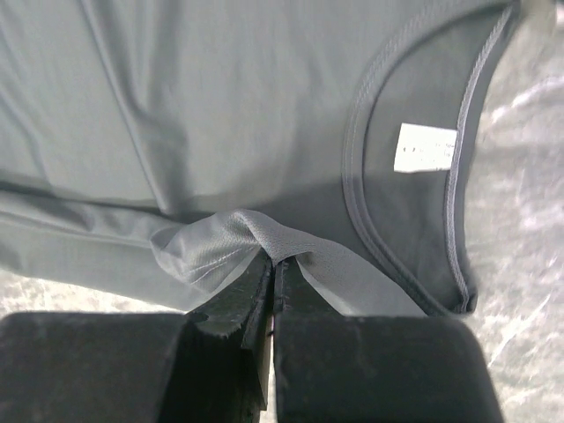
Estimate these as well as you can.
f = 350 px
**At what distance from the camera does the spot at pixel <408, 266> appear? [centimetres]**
Somewhere near 22.7 centimetres.

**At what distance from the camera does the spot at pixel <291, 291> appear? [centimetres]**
Somewhere near 9.2 centimetres.

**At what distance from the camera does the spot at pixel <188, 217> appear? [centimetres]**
Somewhere near 25.9 centimetres.

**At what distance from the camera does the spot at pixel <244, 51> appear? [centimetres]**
Somewhere near 20.6 centimetres.

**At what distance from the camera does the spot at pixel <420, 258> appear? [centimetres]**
Somewhere near 22.3 centimetres.

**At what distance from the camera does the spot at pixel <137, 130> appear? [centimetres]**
Somewhere near 24.4 centimetres.

